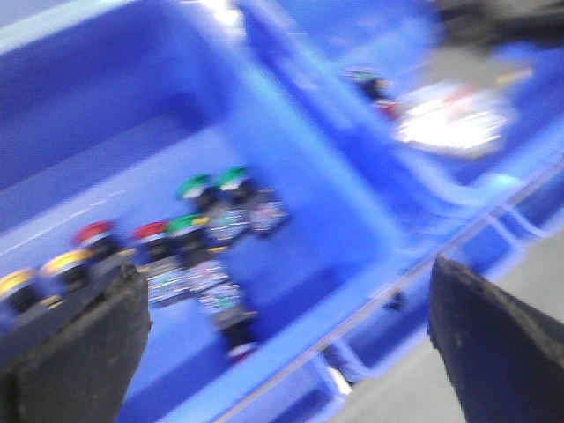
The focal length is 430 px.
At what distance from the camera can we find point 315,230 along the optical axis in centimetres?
40.5

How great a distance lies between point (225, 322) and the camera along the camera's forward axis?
38.4 cm

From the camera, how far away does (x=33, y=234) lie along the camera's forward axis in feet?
1.45

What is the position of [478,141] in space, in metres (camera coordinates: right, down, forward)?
(0.077, -0.020, 0.171)

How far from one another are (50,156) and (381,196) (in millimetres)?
343

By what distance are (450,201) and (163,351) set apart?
0.929 ft

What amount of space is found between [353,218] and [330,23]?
35.3 cm

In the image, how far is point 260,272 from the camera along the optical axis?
0.44 m

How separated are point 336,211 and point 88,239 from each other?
0.24 metres

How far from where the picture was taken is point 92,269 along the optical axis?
40.8 cm

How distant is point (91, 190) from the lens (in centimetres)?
46.7

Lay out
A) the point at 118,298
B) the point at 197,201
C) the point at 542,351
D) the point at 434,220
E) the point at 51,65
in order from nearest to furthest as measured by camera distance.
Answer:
1. the point at 542,351
2. the point at 118,298
3. the point at 434,220
4. the point at 51,65
5. the point at 197,201

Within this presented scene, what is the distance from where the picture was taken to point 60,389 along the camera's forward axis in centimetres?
7.2

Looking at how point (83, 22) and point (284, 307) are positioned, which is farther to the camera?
point (284, 307)

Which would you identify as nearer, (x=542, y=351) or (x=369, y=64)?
(x=542, y=351)

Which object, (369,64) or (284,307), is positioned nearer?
(284,307)

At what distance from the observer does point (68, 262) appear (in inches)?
15.85

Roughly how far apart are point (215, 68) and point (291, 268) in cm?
20.8

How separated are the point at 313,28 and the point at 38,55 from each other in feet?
1.08

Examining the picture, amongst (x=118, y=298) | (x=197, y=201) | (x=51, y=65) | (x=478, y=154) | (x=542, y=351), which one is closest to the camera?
(x=542, y=351)

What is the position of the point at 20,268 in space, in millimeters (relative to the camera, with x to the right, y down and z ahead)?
(-255, 75, 425)

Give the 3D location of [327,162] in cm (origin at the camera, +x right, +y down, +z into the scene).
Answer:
(3.2, -2.1, 31.3)

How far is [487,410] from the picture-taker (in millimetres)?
81
